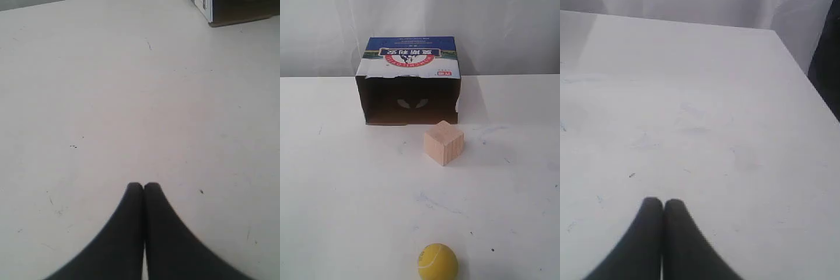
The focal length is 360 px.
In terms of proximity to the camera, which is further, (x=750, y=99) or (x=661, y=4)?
(x=661, y=4)

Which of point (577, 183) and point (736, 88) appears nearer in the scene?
point (577, 183)

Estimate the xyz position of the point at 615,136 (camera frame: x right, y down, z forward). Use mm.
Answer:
(-91, -4, 380)

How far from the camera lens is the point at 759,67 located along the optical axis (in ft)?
1.789

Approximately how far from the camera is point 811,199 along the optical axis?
0.348 meters

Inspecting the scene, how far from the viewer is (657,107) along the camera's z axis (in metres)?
0.430

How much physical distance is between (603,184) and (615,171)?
0.064ft

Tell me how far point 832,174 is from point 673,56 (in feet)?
0.945

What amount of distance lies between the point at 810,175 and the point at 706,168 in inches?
4.07

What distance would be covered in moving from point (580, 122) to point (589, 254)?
167 millimetres

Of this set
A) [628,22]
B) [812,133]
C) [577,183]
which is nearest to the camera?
[577,183]

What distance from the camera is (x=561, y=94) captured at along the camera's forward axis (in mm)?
427

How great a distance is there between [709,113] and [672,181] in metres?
0.123

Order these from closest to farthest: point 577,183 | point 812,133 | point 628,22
1. point 577,183
2. point 812,133
3. point 628,22

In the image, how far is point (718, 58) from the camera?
55.4 centimetres

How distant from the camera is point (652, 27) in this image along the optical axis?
62.2 centimetres

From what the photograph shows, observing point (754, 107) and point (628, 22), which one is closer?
point (754, 107)

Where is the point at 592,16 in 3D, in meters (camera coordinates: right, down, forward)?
(-0.195, -0.225, 0.632)

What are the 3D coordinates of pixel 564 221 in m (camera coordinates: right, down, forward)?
(-0.112, 0.067, 0.289)

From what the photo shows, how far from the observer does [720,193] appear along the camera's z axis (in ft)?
1.106

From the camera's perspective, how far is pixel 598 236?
0.283m

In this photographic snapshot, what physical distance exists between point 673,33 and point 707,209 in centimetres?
38.0

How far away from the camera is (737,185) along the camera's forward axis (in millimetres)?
348
